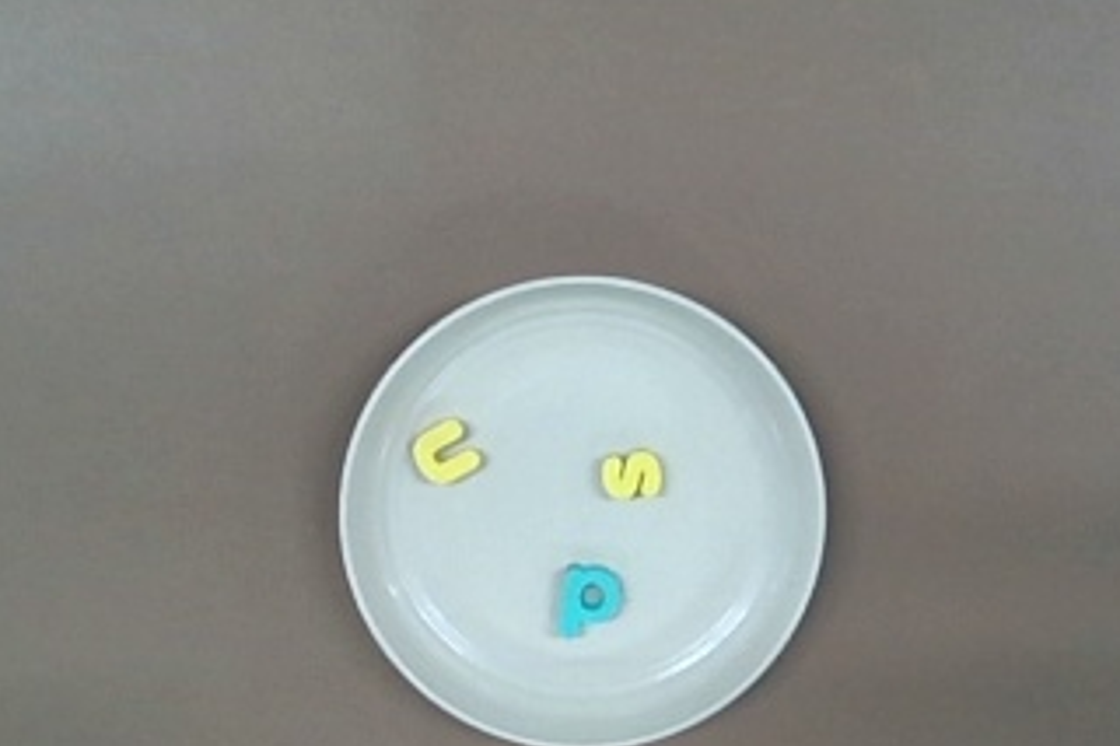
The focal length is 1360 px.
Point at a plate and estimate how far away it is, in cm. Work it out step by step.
Position in the image: (582, 502)
Endpoints: (341, 514), (824, 514)
Size in pixels = 824 - 341 = 483 px
Physical size: about 19.8 cm
Depth = focal length * physical size / size in pixels = 1360 * 19.8 / 483 = 55.8 cm
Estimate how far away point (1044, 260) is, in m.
0.561
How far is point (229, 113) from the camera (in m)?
0.548
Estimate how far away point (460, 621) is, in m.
0.575
